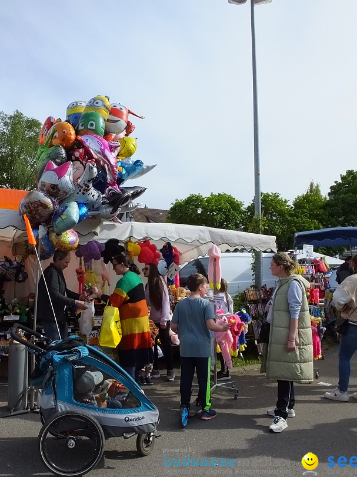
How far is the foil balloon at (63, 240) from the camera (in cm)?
548.8
